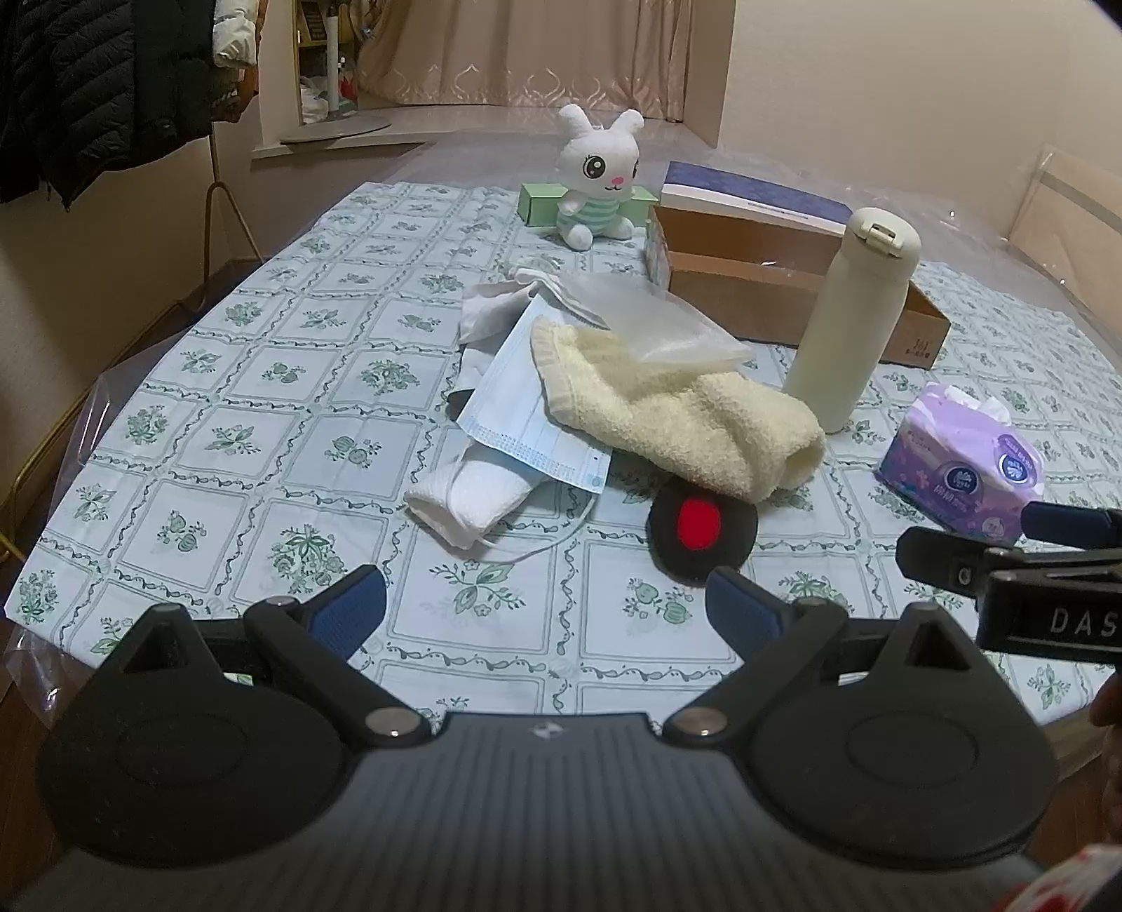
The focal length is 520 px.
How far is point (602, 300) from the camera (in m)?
0.355
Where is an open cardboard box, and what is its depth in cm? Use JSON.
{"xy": [799, 288], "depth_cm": 43.7}
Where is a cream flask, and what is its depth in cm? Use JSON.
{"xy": [849, 316], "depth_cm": 32.9}
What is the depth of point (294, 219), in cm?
148.4
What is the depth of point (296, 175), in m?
1.385
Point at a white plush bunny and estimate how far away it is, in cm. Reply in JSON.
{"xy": [596, 178], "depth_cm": 56.5}
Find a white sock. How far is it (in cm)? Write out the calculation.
Position in the image: (465, 502)
Opposite edges: (431, 527), (508, 456)
Size in pixels = √((508 − 431)² + (527 − 456)²) = 105 px
Real size ≈ 6.0 cm
Distance from the camera = focal length × real size / size in pixels = 520 × 6.0 / 105 = 29.7 cm
